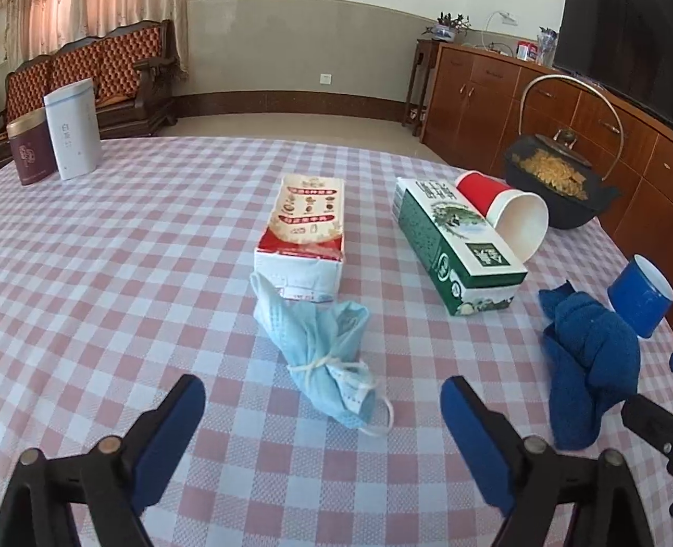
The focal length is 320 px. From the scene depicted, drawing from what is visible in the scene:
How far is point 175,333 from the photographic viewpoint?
16.2 centimetres

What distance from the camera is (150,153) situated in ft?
1.173

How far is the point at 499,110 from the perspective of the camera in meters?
1.273

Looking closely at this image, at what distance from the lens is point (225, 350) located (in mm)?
160

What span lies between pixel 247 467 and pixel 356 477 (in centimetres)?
4.8

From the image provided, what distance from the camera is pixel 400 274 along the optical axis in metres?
0.225

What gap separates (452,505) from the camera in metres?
0.109

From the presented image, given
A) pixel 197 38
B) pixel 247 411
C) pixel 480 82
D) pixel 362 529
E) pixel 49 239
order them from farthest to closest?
1. pixel 197 38
2. pixel 480 82
3. pixel 49 239
4. pixel 247 411
5. pixel 362 529

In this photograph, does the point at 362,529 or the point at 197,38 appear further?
the point at 197,38

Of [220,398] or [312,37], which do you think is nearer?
[220,398]

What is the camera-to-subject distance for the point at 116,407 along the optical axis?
0.121 m

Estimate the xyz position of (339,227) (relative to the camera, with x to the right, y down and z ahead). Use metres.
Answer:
(0.002, -0.029, 0.199)

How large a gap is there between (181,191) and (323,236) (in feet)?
0.597

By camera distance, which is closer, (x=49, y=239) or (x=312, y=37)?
(x=49, y=239)

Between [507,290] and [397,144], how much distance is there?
1977 mm

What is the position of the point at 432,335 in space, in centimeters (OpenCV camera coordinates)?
(5.9, 3.7, 18.6)

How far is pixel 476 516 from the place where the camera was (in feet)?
0.342

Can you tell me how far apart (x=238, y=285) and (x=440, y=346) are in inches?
5.17

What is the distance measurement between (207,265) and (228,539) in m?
0.171

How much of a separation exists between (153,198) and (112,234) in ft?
0.208

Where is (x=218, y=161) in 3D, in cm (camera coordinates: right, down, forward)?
(-13.9, -13.6, 34.7)

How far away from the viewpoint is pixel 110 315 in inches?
6.39

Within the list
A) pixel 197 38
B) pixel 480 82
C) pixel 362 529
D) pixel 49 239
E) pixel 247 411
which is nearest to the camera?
pixel 362 529
